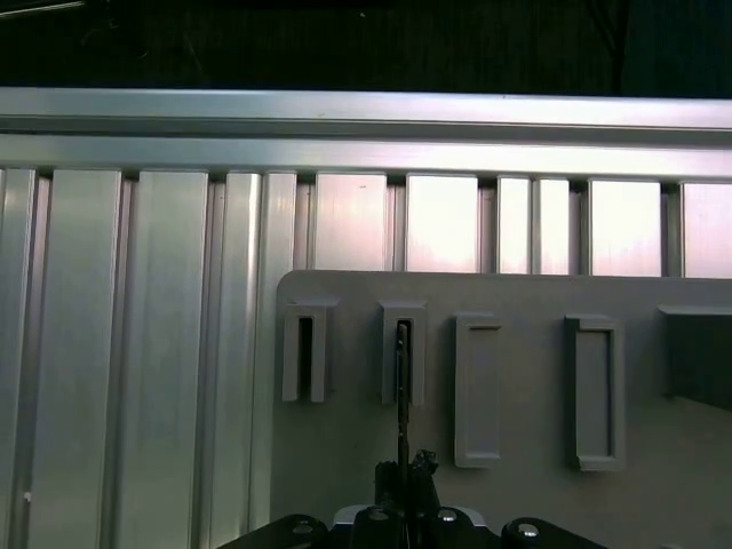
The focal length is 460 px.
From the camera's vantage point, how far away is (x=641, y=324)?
184 millimetres

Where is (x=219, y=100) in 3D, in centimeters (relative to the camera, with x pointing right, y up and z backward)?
(-6.3, 7.9, -19.6)

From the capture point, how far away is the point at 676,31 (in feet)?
3.302

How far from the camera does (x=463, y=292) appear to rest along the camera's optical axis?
0.606 ft

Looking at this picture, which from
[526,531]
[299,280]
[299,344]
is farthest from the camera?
[299,280]

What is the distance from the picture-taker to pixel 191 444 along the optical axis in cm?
19.1

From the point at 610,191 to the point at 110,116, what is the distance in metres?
0.220

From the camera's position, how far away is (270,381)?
0.627 feet

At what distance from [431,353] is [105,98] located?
178mm

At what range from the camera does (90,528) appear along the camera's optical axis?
19.0 centimetres

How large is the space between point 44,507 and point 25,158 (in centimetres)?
15.1

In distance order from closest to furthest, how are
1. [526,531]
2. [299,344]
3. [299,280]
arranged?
[526,531], [299,344], [299,280]

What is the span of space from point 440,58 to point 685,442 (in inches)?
38.78

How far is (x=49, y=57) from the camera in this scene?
3.255 feet

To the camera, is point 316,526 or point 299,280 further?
point 299,280

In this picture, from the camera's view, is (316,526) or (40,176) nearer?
(316,526)

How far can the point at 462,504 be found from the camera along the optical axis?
0.182 m

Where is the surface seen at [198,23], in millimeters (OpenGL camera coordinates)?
(-368, 570, -995)

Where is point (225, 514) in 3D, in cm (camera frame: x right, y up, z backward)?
(-5.9, -9.9, -19.0)

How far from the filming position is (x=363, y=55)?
3.262 ft

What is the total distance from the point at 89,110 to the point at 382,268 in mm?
146

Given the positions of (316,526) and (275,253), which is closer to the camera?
(316,526)

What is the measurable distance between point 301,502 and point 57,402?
113mm
